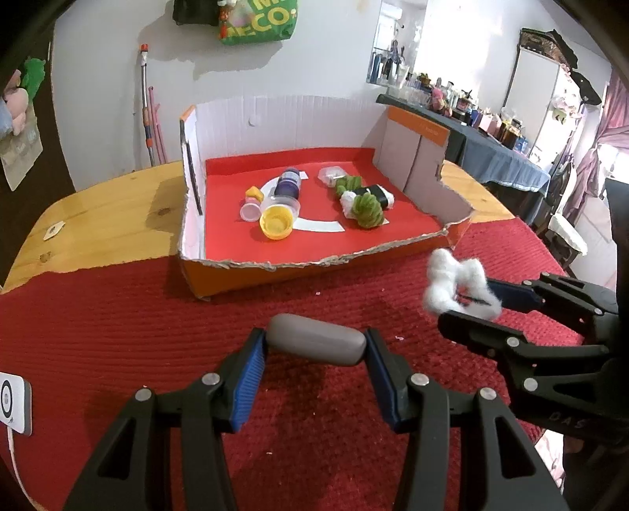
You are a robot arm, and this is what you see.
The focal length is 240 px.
farther object (the smooth grey case | the ribbed red cloth): ribbed red cloth
the smooth grey case_width (centimetres): 2
the smooth grey case estimated length (centimetres): 5
